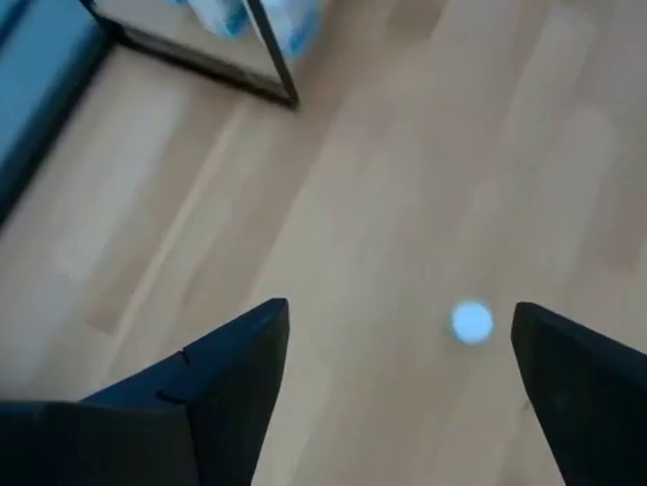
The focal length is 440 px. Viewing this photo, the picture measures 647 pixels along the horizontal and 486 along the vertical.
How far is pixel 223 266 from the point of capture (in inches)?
15.18

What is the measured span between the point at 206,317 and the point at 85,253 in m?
0.131

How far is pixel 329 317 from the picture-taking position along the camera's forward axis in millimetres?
360

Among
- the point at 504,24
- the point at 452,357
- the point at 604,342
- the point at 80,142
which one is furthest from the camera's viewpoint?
the point at 80,142

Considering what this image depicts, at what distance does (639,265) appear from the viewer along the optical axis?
0.329 meters

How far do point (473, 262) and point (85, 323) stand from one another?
1.102 feet

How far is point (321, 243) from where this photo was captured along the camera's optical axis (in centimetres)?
37.6

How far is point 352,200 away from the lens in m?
0.381

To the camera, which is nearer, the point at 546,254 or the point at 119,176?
the point at 546,254

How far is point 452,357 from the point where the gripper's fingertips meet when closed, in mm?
253

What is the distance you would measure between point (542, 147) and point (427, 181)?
0.104 m

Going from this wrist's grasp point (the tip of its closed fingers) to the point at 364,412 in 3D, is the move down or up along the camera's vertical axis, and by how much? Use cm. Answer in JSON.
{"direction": "down", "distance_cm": 11.2}

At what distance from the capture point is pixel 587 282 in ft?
1.091

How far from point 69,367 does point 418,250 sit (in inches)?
12.27

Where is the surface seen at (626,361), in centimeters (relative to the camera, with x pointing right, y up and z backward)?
(5.1, -2.0, -6.8)

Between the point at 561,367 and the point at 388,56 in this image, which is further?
the point at 388,56

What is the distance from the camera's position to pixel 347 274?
0.366 metres

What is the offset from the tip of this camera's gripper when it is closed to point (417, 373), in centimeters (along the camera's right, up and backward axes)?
(5.4, -8.3, -23.0)

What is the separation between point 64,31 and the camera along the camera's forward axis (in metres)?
0.450

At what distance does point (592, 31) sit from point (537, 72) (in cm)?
6.8

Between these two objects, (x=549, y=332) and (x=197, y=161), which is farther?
(x=197, y=161)

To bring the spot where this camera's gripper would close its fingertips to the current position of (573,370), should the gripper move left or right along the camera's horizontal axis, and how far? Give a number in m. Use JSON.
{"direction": "right", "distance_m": 0.026}

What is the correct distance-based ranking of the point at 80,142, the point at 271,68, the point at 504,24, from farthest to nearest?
1. the point at 80,142
2. the point at 504,24
3. the point at 271,68

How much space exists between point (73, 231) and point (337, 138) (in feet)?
0.836

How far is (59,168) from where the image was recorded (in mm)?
434

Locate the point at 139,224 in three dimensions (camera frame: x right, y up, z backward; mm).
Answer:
(-164, 16, -407)

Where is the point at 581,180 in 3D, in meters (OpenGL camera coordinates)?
(0.220, 0.053, -0.352)
